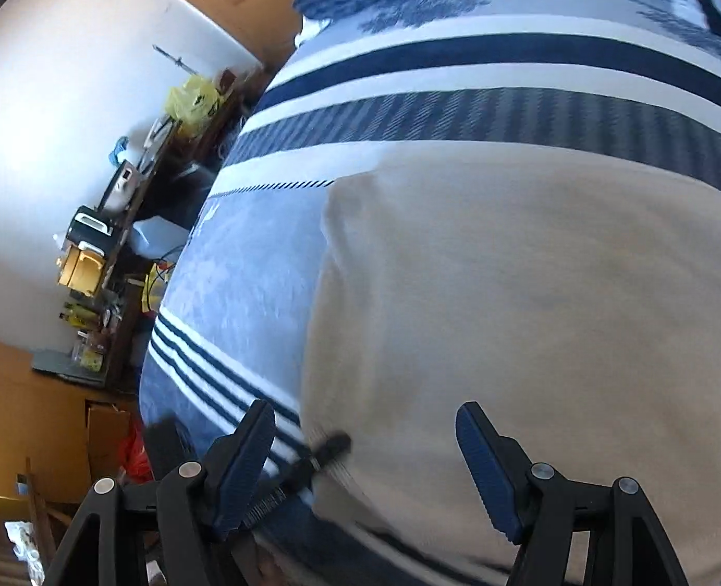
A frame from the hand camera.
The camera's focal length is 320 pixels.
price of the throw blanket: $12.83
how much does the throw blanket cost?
the throw blanket costs $12.83.
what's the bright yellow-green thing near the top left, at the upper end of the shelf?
a plastic bag
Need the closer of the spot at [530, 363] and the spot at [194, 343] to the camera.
The spot at [530, 363].
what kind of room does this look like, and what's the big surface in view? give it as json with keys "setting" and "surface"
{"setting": "bedroom", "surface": "bed"}
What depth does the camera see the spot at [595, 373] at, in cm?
Roughly 16.5 cm.
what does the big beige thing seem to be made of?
soft fabric
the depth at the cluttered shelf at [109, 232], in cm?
Roughly 97.1 cm.
